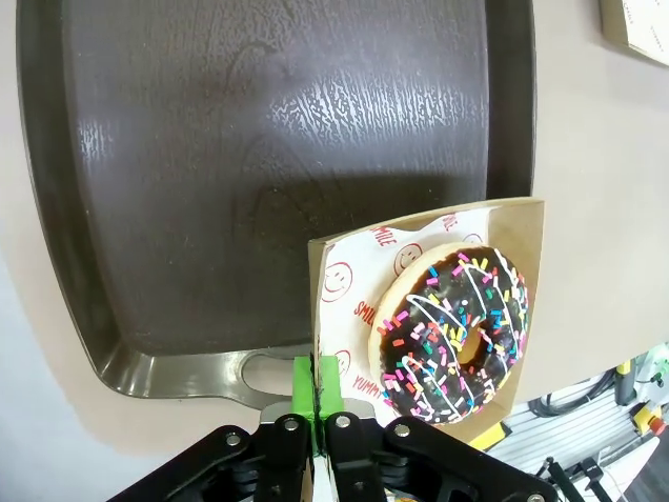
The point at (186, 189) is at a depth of 20 centimetres.
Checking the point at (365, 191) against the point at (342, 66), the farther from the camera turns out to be the point at (365, 191).
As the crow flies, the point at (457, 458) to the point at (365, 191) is 16 centimetres.
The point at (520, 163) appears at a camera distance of 21 centimetres.
